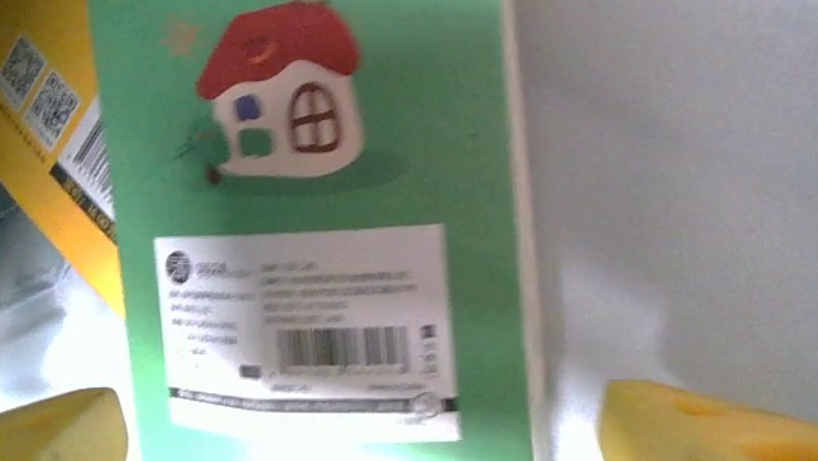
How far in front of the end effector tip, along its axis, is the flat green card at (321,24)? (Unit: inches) 1.7 in
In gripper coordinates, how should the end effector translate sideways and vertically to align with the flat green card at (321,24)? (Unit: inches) 0.3 in to the left / 2.1 in up
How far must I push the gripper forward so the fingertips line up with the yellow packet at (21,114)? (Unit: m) 0.088 m
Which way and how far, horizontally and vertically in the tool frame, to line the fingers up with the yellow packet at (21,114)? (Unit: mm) 94 mm to the left / 22 mm up
